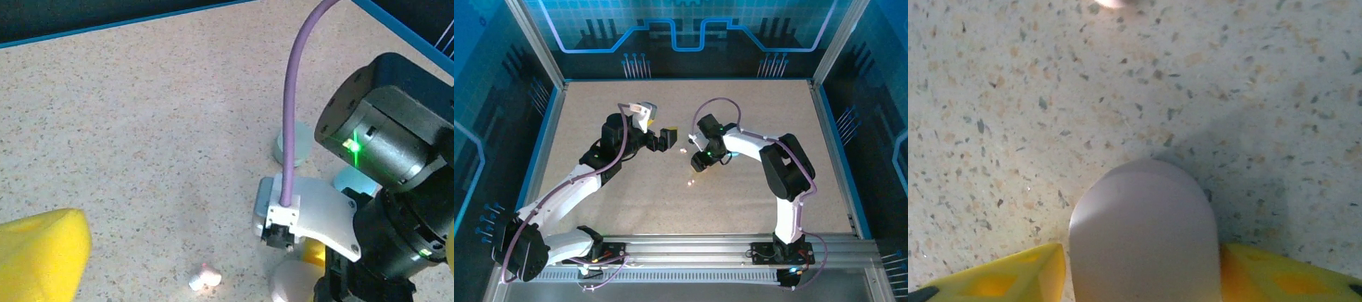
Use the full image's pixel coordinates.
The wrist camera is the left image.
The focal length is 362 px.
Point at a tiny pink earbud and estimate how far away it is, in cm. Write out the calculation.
Position in the image: (204, 278)
Edges: (198, 290), (214, 269)
Size in pixels = √((214 - 198)² + (290 - 269)²) = 26 px
Physical size ≈ 2.2 cm
Distance from the camera = focal length × physical size / size in pixels = 362 × 2.2 / 26 = 30.6 cm
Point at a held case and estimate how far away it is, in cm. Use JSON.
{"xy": [289, 286], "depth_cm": 31.9}
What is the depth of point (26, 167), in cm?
35.3
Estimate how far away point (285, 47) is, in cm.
60.3
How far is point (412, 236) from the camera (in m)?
0.228
